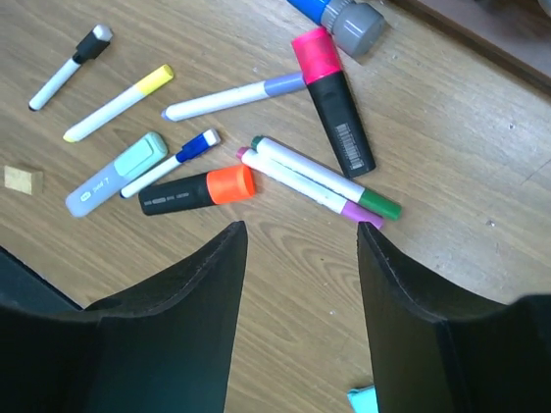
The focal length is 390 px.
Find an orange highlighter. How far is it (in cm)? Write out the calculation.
Pixel: (229, 184)
Endpoints: (193, 176), (200, 207)
Size in pixels = √((200 - 193)² + (207 - 176)²) = 32 px
True size ≈ 2.6 cm
Distance from the camera = focal length × true size / size in pixels = 390 × 2.6 / 32 = 31.7 cm
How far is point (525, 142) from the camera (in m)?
0.25
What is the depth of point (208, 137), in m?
0.30
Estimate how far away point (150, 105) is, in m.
0.32
